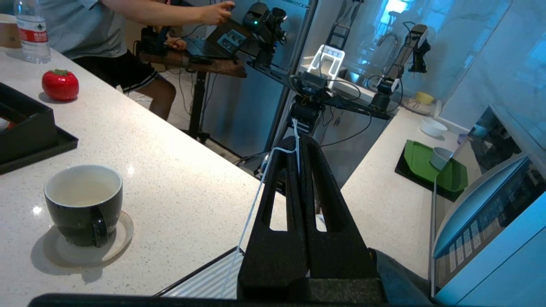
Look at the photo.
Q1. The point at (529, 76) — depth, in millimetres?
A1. approx. 990 millimetres

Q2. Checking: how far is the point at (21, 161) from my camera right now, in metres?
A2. approx. 0.485 metres

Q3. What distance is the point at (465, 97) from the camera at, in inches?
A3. approx. 43.9 inches

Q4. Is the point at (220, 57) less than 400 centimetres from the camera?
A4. yes

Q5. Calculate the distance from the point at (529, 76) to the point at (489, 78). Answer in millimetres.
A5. approx. 113 millimetres

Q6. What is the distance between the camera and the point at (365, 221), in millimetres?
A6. approx. 570 millimetres

